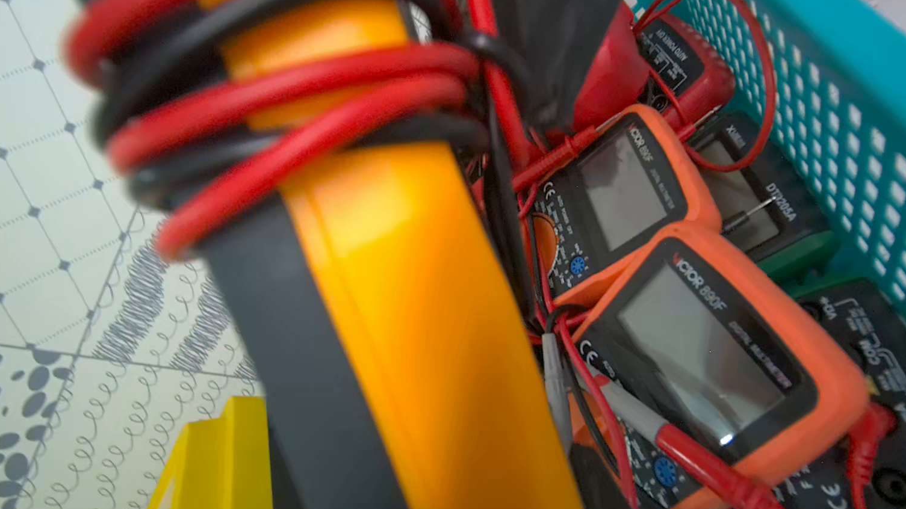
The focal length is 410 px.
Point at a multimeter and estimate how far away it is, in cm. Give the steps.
Pixel: (693, 331)
Edges: (675, 425), (783, 292)
Apparent size = sqrt((783 - 675)^2 + (425 - 292)^2) = 171 px
Actual size ≈ 5.6 cm
Depth = focal length * actual size / apparent size = 410 * 5.6 / 171 = 13.4 cm
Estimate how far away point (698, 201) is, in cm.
17.3
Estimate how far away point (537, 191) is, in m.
0.243
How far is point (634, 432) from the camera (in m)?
0.154
